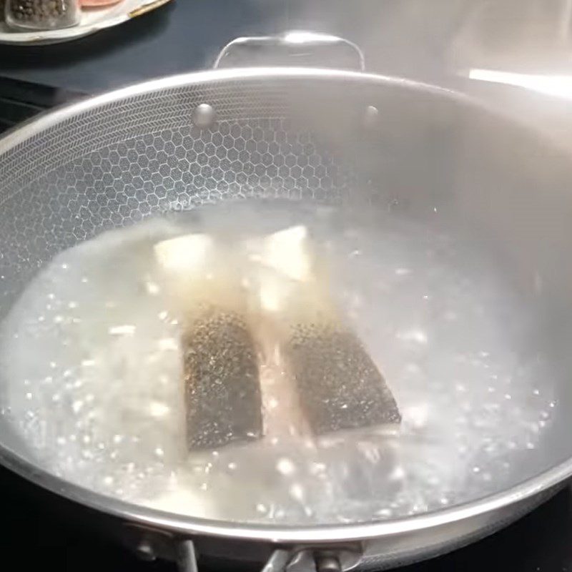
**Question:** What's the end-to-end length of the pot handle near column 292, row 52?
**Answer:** ~97 mm

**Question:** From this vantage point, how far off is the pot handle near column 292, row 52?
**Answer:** ~926 mm

